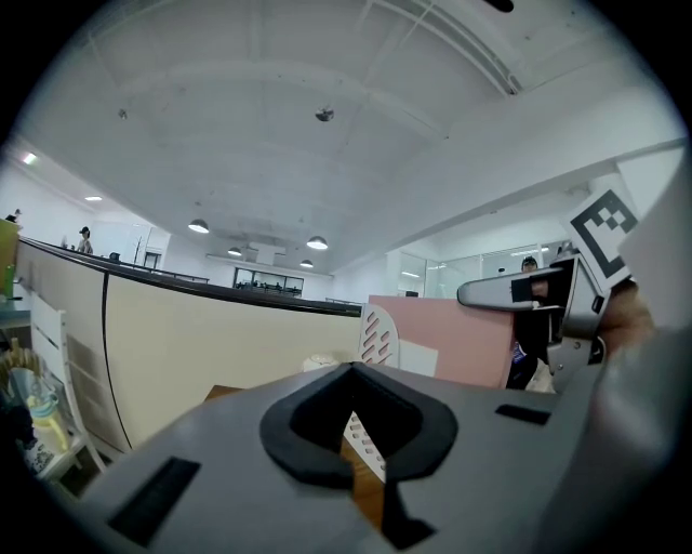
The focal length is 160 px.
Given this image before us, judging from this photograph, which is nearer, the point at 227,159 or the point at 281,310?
the point at 281,310

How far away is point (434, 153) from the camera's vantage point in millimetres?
1980

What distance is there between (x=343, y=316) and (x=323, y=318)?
0.062 metres

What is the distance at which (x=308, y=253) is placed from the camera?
6.630m

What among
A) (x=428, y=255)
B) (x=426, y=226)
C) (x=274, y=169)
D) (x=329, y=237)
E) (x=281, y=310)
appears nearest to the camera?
(x=281, y=310)

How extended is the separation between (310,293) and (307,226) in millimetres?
2818

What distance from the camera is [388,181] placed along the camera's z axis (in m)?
3.022

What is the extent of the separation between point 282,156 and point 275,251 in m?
3.853

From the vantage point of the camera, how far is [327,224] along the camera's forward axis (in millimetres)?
5019

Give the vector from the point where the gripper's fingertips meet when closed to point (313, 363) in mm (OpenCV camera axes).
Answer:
(-95, 153, 257)

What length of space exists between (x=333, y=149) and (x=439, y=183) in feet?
6.083

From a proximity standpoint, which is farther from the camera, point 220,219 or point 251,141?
point 220,219

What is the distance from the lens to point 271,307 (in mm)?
433

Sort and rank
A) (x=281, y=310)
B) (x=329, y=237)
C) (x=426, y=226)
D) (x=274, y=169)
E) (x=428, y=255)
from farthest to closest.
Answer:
(x=329, y=237), (x=428, y=255), (x=274, y=169), (x=426, y=226), (x=281, y=310)

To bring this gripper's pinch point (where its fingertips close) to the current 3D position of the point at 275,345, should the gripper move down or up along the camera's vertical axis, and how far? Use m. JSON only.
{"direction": "down", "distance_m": 0.144}

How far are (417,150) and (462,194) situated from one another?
4.137ft

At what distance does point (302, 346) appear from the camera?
1.507 feet

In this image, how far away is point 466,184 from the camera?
1.514m

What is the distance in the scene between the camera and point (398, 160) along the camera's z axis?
2.458m

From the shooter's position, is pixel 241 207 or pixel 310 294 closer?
pixel 241 207

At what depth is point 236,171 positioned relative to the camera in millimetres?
2821

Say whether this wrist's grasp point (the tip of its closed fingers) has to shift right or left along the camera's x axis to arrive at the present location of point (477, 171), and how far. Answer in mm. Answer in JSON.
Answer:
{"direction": "right", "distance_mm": 1439}

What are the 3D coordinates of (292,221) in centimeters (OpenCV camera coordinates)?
(-180.3, -182.5, 490.2)

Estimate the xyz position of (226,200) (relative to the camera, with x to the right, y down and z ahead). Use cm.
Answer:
(-351.7, -223.4, 378.7)

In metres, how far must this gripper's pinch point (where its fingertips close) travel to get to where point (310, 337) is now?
0.398

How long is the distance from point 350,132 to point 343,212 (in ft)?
7.741

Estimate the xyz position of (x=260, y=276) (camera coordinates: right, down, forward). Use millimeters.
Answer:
(-3530, -73, 6016)
